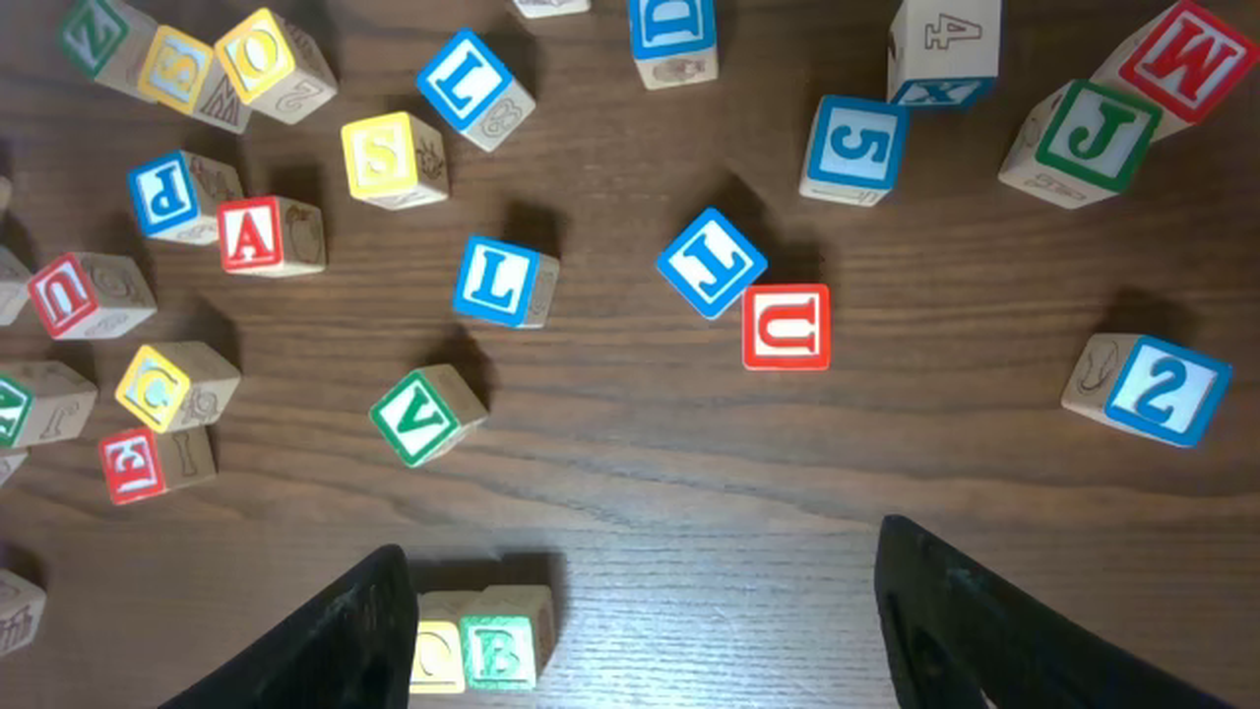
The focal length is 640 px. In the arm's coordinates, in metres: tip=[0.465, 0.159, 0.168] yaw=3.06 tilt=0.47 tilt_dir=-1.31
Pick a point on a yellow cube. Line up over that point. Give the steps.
Yellow cube: at (182, 58)
Where the gripper would land: (697, 442)
Offset right in the image ≈ -0.215 m
Offset up in the image ≈ 0.161 m
Image right, in the arm's axes = (cos(yaw), sin(yaw)) = (cos(3.06), sin(3.06)) = (-0.997, 0.082)
Image up, in the arm's axes = (-sin(yaw), cos(yaw)) = (-0.082, -0.997)
Move = offset right · image right + offset up · image up = -0.215 · (-0.997, 0.082) + 0.161 · (-0.082, -0.997) = (0.201, -0.178) m
Target = tip + move = (0.465, 0.159) + (0.201, -0.178) = (0.666, -0.019) m
Length of the move = √(0.201² + (-0.178)²) = 0.268 m
Already lined up (within 0.02 m)? 0.268 ≥ 0.02, so no
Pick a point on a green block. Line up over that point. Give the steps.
Green block: at (1095, 140)
Where the gripper would land: (697, 442)
Offset right in the image ≈ 0.133 m
Offset up in the image ≈ 0.106 m
Image right, in the arm's axes = (cos(yaw), sin(yaw)) = (cos(3.06), sin(3.06)) = (-0.997, 0.082)
Image up, in the arm's axes = (-sin(yaw), cos(yaw)) = (-0.082, -0.997)
Move = offset right · image right + offset up · image up = 0.133 · (-0.997, 0.082) + 0.106 · (-0.082, -0.997) = (-0.141, -0.095) m
Target = tip + move = (0.465, 0.159) + (-0.141, -0.095) = (0.324, 0.064) m
Length of the move = √((-0.141)² + (-0.095)²) = 0.170 m
Already lined up (within 0.02 m)? 0.170 ≥ 0.02, so no
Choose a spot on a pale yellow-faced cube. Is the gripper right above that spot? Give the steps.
Pale yellow-faced cube: at (396, 156)
Where the gripper would land: (697, 442)
Offset right in the image ≈ -0.117 m
Offset up in the image ≈ 0.114 m
Image right, in the arm's axes = (cos(yaw), sin(yaw)) = (cos(3.06), sin(3.06)) = (-0.997, 0.082)
Image up, in the arm's axes = (-sin(yaw), cos(yaw)) = (-0.082, -0.997)
Move = offset right · image right + offset up · image up = -0.117 · (-0.997, 0.082) + 0.114 · (-0.082, -0.997) = (0.107, -0.123) m
Target = tip + move = (0.465, 0.159) + (0.107, -0.123) = (0.572, 0.036) m
Length of the move = √(0.107² + (-0.123)²) = 0.163 m
Lined up (within 0.02 m)? 0.163 ≥ 0.02, so no
